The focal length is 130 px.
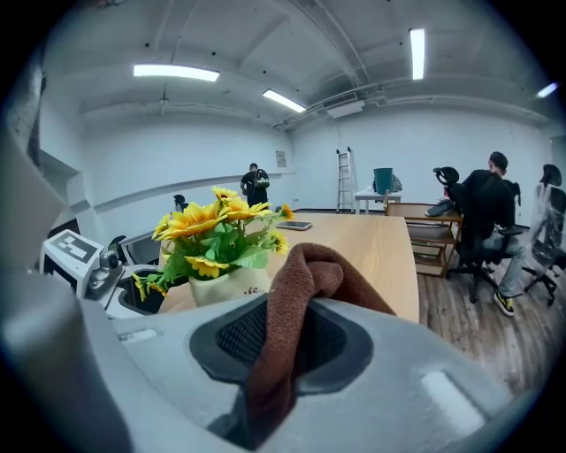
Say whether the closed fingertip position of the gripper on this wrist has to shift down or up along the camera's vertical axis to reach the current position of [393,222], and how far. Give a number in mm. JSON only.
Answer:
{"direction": "up", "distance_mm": 75}

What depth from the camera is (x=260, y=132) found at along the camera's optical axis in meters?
3.500

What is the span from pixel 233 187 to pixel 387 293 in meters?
3.629

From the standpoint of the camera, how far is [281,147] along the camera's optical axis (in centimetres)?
417.0

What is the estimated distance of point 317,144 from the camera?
12.884 ft

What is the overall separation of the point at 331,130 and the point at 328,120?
1.129ft

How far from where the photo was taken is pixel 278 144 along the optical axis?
4.045 meters

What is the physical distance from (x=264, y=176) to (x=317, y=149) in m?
2.435

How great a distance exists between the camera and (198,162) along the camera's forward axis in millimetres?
2498

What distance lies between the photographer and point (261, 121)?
3.373 meters

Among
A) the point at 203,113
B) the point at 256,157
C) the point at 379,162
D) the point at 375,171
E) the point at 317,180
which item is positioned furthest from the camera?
the point at 317,180

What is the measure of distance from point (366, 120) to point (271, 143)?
2.894 metres

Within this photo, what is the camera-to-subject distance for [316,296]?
89mm

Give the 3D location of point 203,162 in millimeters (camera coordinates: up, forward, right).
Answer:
(1497, 2578, -1855)

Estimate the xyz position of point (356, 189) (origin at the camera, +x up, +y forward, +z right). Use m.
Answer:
(1.121, 3.549, 2.086)

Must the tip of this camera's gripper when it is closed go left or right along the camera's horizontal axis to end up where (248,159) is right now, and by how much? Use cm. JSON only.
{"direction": "left", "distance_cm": 102.8}

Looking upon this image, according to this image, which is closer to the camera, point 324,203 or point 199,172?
point 199,172

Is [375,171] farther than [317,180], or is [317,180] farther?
[317,180]

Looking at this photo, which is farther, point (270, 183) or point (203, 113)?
point (270, 183)

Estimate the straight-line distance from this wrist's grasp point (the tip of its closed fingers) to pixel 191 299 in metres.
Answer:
0.249

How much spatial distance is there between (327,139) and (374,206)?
2.507m

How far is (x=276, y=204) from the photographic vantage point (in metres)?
4.349

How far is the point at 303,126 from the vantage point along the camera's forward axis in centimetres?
399.0

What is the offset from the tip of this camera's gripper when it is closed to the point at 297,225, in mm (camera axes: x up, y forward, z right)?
(66, 489, 62)

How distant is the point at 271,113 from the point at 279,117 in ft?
1.119

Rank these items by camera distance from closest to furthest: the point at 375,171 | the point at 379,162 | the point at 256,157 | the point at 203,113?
1. the point at 375,171
2. the point at 203,113
3. the point at 379,162
4. the point at 256,157

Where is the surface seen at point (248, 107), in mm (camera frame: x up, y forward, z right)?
(3074, 2645, -951)
